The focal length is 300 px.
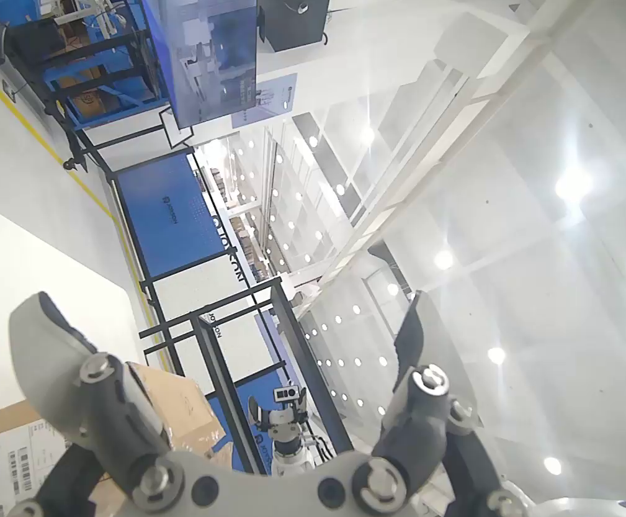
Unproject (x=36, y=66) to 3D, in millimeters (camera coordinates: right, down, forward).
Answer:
(-1850, -1323, 1748)

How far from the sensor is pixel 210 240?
3.307 metres

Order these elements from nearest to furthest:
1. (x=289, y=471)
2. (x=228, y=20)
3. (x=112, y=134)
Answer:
(x=289, y=471)
(x=228, y=20)
(x=112, y=134)

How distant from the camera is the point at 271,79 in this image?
128.12 inches

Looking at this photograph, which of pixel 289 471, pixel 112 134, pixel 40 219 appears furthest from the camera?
pixel 112 134

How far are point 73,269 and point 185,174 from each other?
327.9 centimetres

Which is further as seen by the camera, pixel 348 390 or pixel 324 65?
pixel 348 390

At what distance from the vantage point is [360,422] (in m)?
6.780

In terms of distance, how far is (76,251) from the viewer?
1912 mm

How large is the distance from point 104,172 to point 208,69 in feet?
6.046

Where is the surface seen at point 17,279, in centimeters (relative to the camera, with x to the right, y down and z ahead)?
(-42.2, 2.7, 35.8)

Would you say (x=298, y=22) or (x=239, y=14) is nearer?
(x=239, y=14)

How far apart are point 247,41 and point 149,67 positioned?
0.815 metres

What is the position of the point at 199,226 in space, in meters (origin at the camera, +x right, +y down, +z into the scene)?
(-1.305, -0.371, 3.326)

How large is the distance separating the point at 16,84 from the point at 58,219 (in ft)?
3.255

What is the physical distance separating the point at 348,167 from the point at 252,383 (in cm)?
476.3

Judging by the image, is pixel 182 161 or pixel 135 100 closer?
pixel 135 100

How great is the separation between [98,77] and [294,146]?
4174mm

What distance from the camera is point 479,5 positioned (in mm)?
3867

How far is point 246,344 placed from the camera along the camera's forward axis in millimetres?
3050

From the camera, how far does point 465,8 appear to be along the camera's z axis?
384.1 cm

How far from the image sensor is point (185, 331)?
2.988 metres

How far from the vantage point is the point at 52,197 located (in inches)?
71.23
